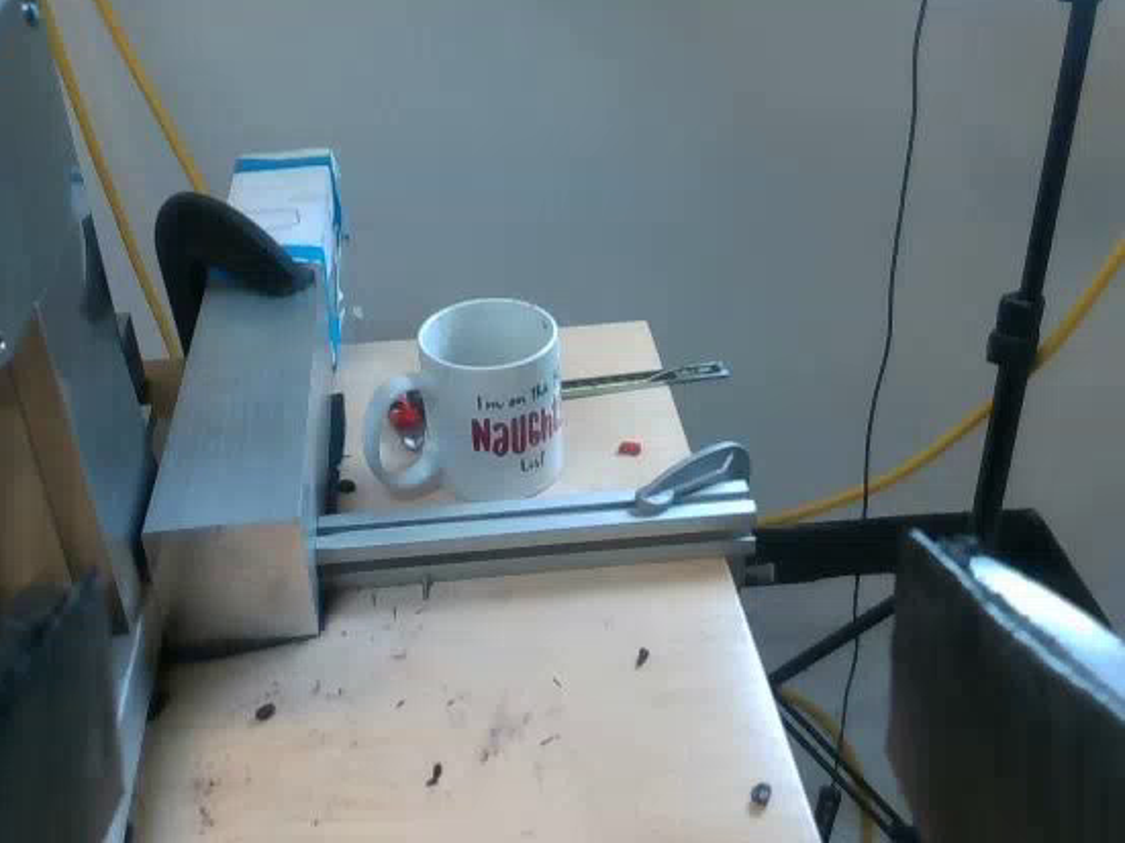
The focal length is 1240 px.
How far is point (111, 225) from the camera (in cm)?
136.5
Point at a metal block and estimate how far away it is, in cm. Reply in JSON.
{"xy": [241, 474], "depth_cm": 63.9}
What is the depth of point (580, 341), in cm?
89.9
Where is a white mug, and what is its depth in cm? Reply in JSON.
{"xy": [486, 382], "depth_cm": 69.0}
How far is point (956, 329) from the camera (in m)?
1.497
